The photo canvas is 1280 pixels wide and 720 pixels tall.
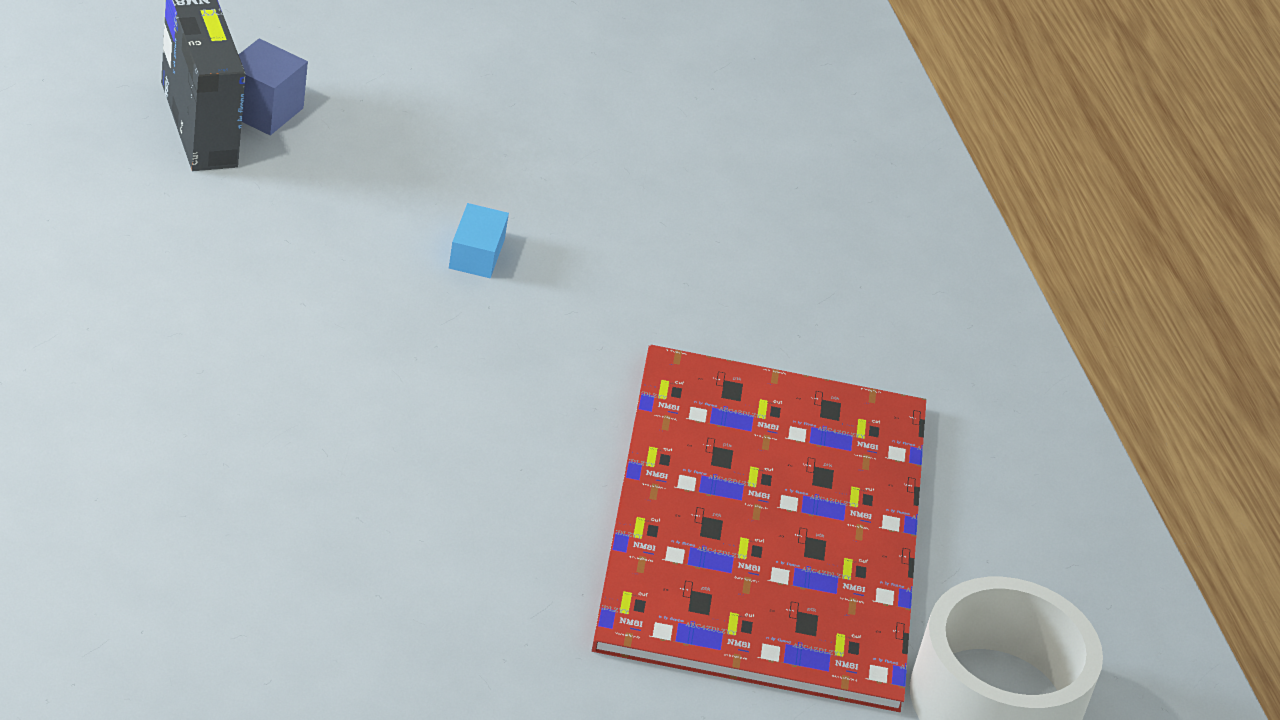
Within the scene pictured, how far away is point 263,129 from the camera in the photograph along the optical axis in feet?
6.112

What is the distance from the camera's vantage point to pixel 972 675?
1537 mm

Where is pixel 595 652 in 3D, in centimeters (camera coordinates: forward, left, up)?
(157.5, 2.4, -15.6)

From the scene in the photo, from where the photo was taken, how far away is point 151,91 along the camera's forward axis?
1.878 metres

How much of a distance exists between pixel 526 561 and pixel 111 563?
0.224 meters

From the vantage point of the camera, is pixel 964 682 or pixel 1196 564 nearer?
pixel 964 682

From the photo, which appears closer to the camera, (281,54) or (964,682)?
(964,682)

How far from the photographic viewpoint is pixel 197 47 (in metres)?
1.796

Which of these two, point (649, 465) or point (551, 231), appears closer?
point (649, 465)

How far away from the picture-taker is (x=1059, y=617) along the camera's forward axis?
62.48 inches

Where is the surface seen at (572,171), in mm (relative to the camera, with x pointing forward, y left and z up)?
(1883, 43, 120)

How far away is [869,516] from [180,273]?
0.433 m

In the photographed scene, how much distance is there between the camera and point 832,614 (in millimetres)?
1610

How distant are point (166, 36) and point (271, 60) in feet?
0.220

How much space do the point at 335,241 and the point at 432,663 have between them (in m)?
0.345

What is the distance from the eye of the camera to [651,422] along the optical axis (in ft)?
5.588

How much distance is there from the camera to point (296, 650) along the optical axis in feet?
5.064

